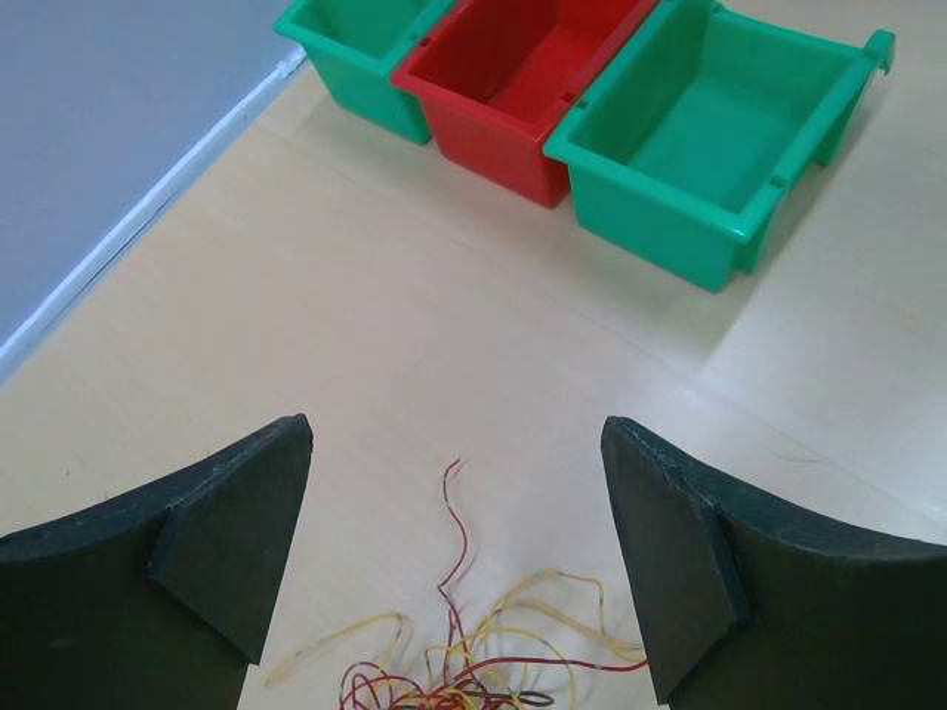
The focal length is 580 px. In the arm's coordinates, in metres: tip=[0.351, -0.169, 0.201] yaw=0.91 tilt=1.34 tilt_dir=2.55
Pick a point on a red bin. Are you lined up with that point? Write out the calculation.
Red bin: at (497, 73)
Where the gripper would land, going straight down: (557, 534)
Gap right in the image ~ -0.019 m
Gap up in the image ~ 0.324 m
Image right, in the arm's axes = (cos(yaw), sin(yaw)) = (cos(0.91), sin(0.91)) = (0.614, 0.790)
Image up, in the arm's axes = (-sin(yaw), cos(yaw)) = (-0.790, 0.614)
Move = gap right * image right + gap up * image up = -0.019 * (0.614, 0.790) + 0.324 * (-0.790, 0.614) = (-0.268, 0.184) m
Goal = tip + move = (0.351, -0.169) + (-0.268, 0.184) = (0.083, 0.015) m
Distance to move = sqrt((-0.268)**2 + 0.184**2) = 0.325 m
Lined up (within 0.02 m)? 0.325 >= 0.02, so no
